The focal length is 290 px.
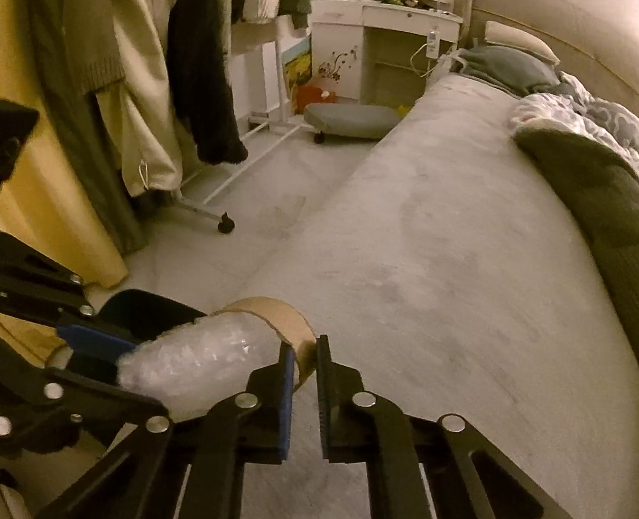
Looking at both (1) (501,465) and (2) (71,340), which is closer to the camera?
(1) (501,465)

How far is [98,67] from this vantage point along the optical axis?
0.882 feet

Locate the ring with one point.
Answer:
(286, 323)

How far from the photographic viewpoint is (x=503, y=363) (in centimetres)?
14.7

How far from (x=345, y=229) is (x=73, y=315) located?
198 millimetres

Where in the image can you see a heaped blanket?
[614,209]

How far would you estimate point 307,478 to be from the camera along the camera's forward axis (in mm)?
109

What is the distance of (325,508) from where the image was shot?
98mm

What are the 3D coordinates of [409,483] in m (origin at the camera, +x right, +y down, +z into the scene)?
(0.020, 0.047, 0.046)

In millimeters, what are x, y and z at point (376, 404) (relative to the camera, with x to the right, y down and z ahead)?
(17, 42, 76)

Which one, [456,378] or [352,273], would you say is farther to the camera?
[352,273]

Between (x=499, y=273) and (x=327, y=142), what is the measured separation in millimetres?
1163

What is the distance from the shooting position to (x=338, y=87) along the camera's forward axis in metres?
1.427

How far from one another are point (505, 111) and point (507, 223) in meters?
0.465

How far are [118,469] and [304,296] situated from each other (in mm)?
152

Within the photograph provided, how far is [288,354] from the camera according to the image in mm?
100

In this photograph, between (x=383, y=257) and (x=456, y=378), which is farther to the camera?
(x=383, y=257)

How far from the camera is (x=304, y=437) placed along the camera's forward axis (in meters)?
0.123

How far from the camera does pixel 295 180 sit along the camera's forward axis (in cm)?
102.2

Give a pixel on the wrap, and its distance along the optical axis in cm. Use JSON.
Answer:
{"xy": [201, 351], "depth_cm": 10.2}
